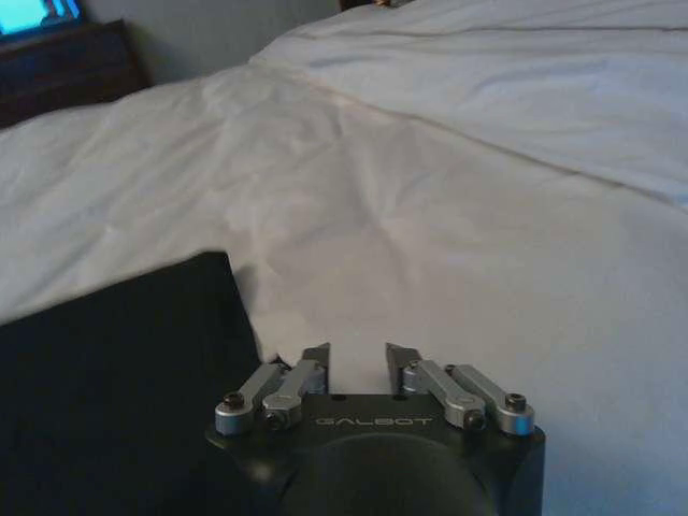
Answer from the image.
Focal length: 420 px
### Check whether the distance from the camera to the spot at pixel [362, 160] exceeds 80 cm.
No.

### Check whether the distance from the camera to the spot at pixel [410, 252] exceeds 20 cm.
Yes.

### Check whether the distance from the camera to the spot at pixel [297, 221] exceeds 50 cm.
No.

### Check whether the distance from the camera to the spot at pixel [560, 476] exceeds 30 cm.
No.

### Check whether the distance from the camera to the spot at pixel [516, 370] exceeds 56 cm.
No.

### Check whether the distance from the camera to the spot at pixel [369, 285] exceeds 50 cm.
No.

